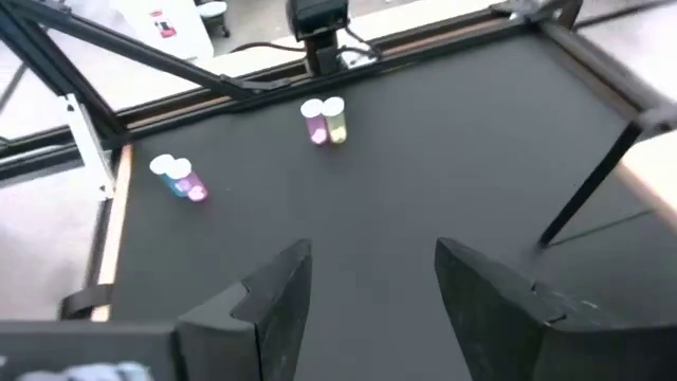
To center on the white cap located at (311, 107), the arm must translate left.
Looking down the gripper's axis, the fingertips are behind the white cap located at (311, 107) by 36.9 cm.
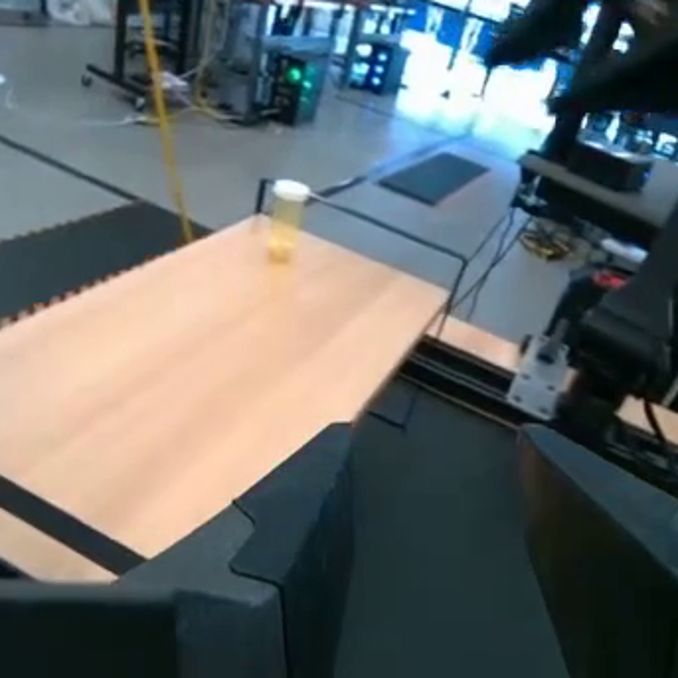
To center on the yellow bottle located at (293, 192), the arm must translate left.
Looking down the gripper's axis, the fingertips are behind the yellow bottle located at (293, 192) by 41.0 cm.
